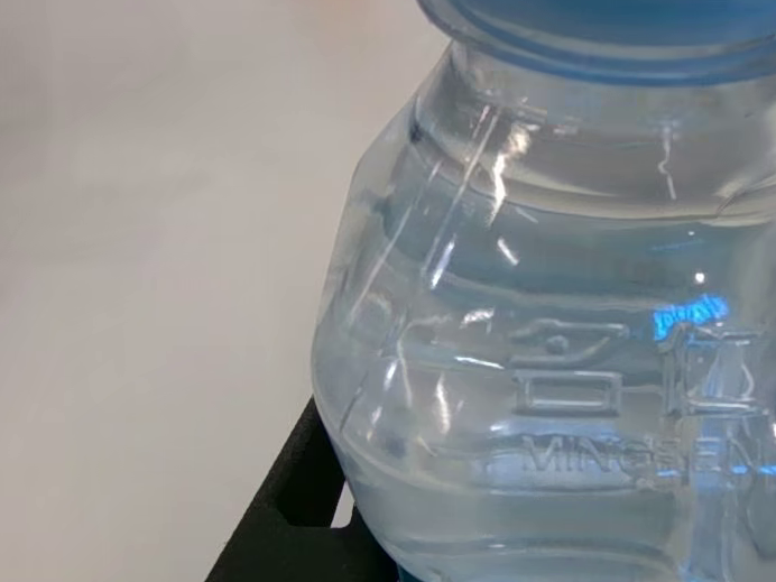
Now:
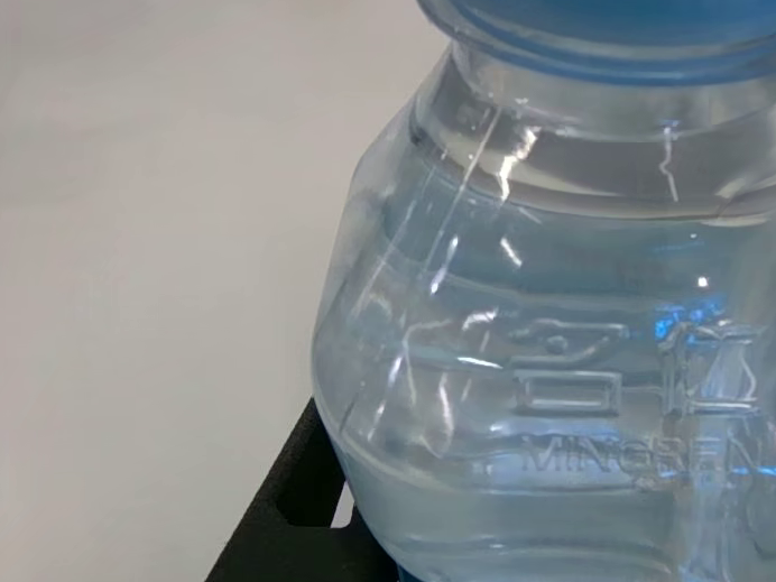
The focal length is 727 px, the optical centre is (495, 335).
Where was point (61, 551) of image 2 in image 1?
out of view
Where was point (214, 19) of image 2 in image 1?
[253, 76]
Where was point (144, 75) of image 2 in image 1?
[190, 132]
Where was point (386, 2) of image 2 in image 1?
[413, 56]
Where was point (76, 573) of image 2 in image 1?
out of view
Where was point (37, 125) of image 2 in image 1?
[94, 182]
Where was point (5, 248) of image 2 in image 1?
[72, 302]
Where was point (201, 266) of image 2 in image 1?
[251, 318]
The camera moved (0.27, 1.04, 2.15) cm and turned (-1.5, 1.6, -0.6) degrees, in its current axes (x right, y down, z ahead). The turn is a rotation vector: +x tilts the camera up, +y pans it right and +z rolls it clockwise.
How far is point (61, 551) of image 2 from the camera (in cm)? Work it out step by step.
Match in image 1: out of view, so can't triangulate
Depth ≈ 19.1 cm
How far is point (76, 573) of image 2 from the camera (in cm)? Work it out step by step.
Match in image 1: out of view, so can't triangulate
Depth ≈ 18.6 cm
